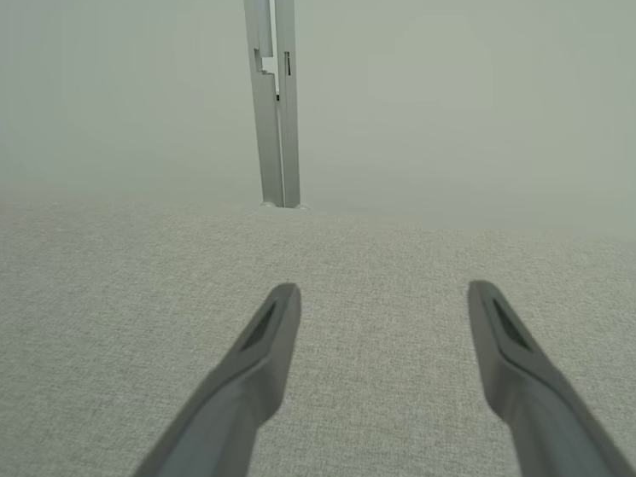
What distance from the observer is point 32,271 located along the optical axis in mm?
357

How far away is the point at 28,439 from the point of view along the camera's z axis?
22.2 centimetres

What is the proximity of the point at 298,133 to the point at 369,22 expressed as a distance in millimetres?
212

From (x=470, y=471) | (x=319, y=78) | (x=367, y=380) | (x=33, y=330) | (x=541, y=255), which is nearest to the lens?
(x=470, y=471)

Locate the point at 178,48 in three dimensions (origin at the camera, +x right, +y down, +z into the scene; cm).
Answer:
(-22.9, -31.7, 74.2)

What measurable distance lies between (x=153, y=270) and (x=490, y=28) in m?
0.581

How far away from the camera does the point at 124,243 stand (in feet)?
1.302

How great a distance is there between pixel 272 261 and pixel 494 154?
1.646ft

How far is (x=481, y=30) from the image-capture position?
0.620 m

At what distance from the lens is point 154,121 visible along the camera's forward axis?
2.665 ft

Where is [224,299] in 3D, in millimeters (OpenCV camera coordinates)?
(-67, 45, 315)

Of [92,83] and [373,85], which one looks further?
[92,83]

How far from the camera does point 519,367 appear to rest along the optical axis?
7.5cm

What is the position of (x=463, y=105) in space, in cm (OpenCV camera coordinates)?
(23.8, -21.7, 67.2)

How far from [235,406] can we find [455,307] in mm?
261

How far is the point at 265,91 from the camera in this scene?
73.8 centimetres

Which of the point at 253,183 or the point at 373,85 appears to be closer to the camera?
the point at 373,85

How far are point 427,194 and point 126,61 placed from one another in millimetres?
572

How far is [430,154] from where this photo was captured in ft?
2.362

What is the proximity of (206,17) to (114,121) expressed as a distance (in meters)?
0.269

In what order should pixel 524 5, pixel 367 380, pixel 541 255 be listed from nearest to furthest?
pixel 367 380
pixel 541 255
pixel 524 5

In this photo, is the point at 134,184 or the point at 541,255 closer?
the point at 541,255

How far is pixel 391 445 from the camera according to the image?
0.210m
